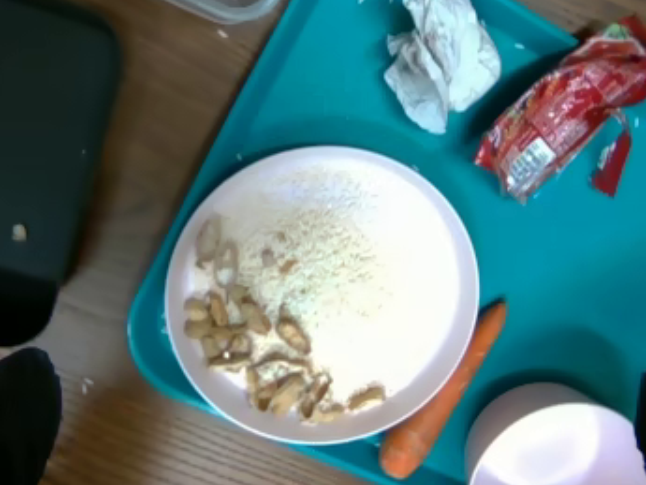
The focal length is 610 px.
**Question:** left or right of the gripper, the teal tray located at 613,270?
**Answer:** right

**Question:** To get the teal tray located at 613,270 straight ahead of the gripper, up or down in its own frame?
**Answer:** down

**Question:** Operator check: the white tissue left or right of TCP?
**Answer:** right

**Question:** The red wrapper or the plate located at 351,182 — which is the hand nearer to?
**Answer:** plate

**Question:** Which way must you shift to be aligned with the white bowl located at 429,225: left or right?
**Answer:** right

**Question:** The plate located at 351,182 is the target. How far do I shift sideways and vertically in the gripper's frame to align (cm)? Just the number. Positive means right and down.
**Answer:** 0.1, 9.4

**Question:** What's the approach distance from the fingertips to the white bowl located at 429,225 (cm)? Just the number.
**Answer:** 24.5

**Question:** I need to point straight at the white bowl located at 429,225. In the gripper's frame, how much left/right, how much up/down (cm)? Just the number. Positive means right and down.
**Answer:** 4.8, 12.1

